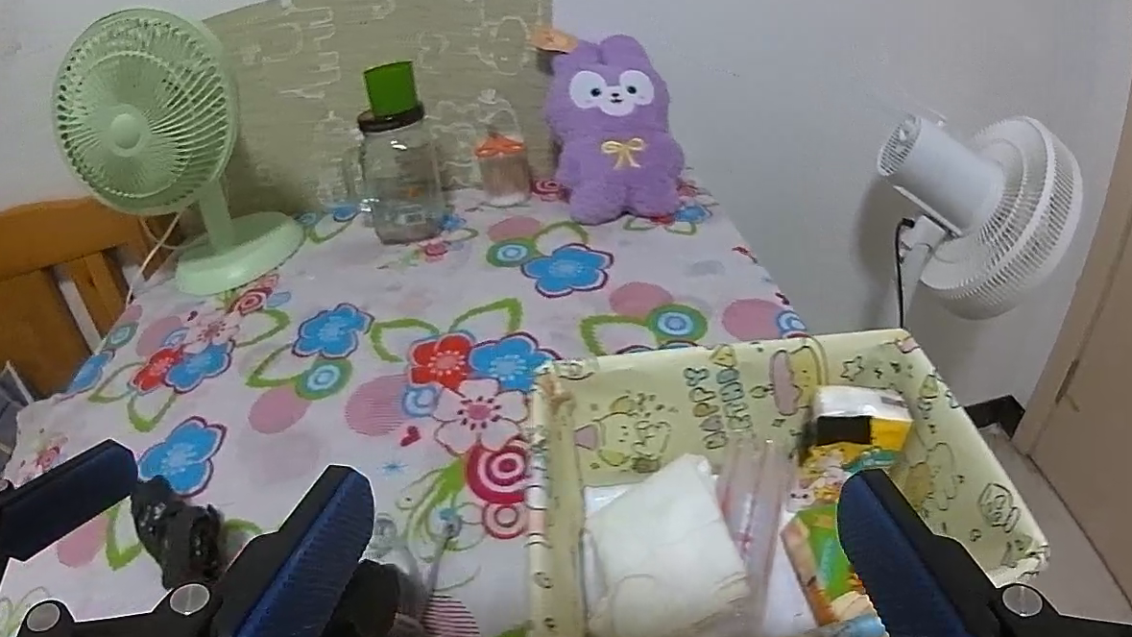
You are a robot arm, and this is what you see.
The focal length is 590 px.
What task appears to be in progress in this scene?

Possibly sorting or tidying small household items.

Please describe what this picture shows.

The picture shows a surface covered with a floral cloth, bearing a green fan, a glass jar, a purple plush toy and an open patterned box of assorted items, with dark gripper fingers in the foreground and a white fan to the right.

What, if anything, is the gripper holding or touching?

The gripper does not appear to be holding anything.

Camera-to-green lid at pixel (390, 89) range? Answer in centimetres. Leave out the unit.

52.9

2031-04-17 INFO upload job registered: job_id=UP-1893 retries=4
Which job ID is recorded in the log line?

The recorded job ID is UP-1893.

